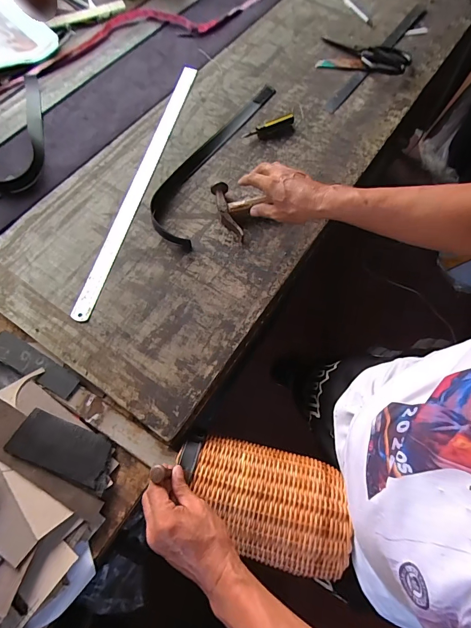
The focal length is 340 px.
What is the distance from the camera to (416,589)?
0.882 ft

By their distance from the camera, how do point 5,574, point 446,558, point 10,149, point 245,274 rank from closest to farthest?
point 446,558 → point 5,574 → point 245,274 → point 10,149

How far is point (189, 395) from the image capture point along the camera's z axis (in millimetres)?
510

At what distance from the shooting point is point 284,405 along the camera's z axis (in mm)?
1196

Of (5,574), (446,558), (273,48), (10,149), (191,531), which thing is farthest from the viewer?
(273,48)

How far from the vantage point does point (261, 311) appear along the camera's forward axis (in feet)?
1.855

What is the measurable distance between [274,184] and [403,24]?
802 mm

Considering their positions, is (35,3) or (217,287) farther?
(35,3)

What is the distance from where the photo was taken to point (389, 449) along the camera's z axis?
318 millimetres

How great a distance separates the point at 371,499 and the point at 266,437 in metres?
0.841

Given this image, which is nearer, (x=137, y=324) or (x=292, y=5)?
(x=137, y=324)

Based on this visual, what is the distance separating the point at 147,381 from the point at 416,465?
1.210ft

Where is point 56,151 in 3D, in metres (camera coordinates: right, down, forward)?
(-0.363, -0.328, 0.687)

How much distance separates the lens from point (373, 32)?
0.858 m

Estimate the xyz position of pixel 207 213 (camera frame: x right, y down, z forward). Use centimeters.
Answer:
(-5.3, -18.9, 63.8)

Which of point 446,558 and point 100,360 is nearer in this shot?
point 446,558

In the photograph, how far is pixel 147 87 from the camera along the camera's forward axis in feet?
2.529

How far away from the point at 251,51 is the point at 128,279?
0.667 m

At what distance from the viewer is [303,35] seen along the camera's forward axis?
0.859m

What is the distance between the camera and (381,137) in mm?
725

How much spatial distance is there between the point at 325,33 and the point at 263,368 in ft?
3.323

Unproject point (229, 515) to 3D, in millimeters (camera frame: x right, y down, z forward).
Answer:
(-8, 272, 459)

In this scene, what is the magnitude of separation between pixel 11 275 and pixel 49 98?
0.431 metres
